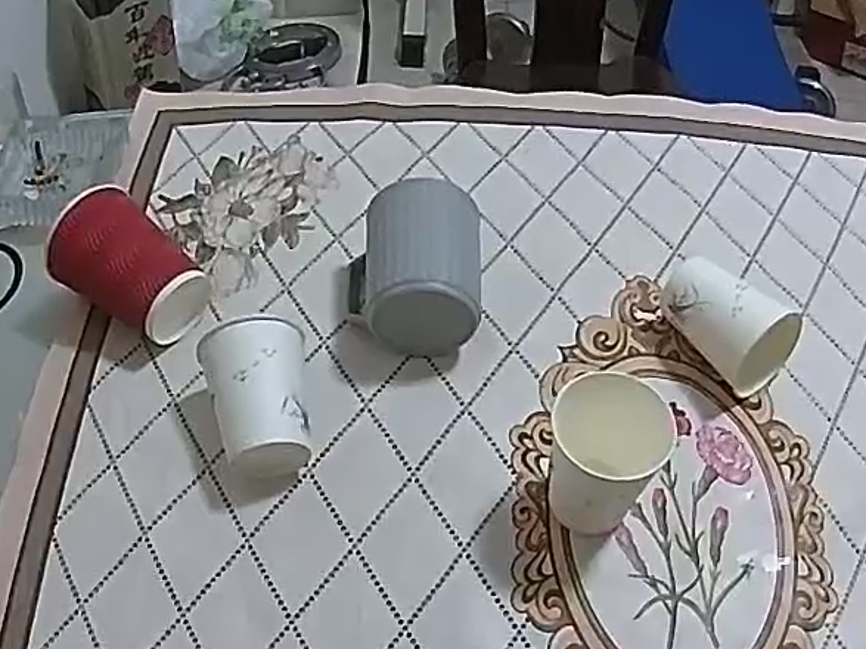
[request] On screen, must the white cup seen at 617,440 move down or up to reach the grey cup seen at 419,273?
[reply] up
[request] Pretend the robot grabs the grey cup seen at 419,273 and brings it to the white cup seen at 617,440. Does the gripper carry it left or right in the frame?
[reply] right
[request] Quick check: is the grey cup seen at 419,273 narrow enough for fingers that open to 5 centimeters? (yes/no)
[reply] no
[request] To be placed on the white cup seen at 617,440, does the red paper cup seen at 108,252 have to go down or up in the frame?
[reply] down
